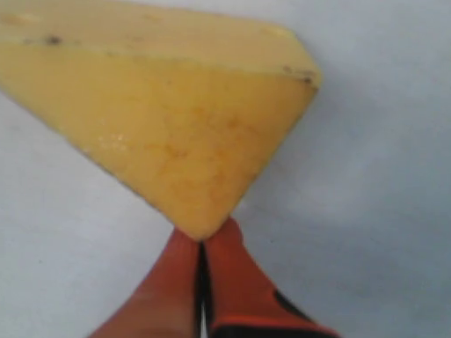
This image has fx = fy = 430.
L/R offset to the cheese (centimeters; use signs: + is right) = -0.6
